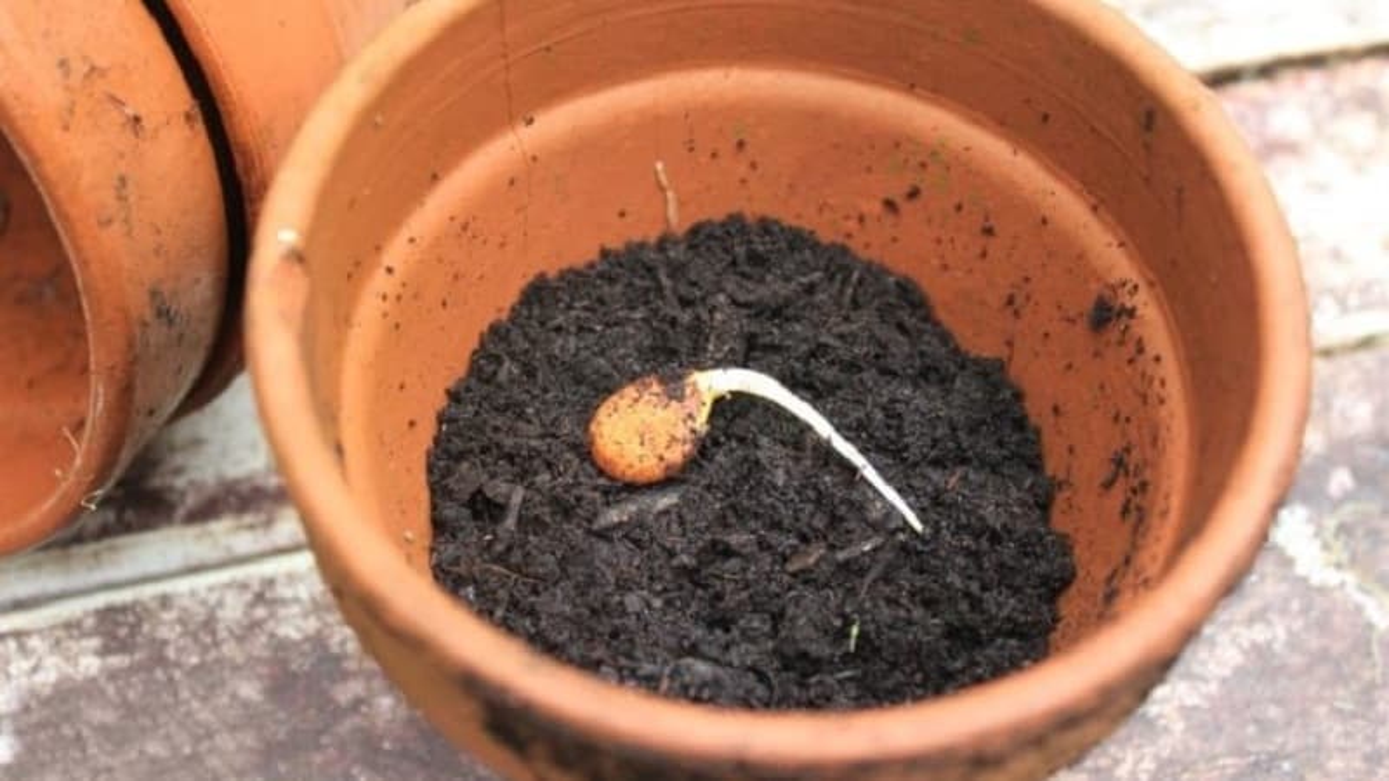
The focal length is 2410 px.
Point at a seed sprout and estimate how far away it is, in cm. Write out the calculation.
Pixel: (683, 420)
Edge pixels: (592, 417), (905, 500)
Span in the image = sqrt((905 - 592)**2 + (500 - 417)**2) = 324 px
Physical span ~ 4.5 cm
Distance = focal length * physical span / span in the image = 2410 * 4.5 / 324 = 33.5 cm
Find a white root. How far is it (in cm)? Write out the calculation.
Pixel: (808, 415)
Edge pixels: (698, 372), (924, 530)
Span in the image = sqrt((924 - 698)**2 + (530 - 372)**2) = 276 px
Physical span ~ 3.8 cm
Distance = focal length * physical span / span in the image = 2410 * 3.8 / 276 = 33.2 cm
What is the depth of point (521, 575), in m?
0.325
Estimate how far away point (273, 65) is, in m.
0.348
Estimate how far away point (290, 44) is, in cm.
35.1
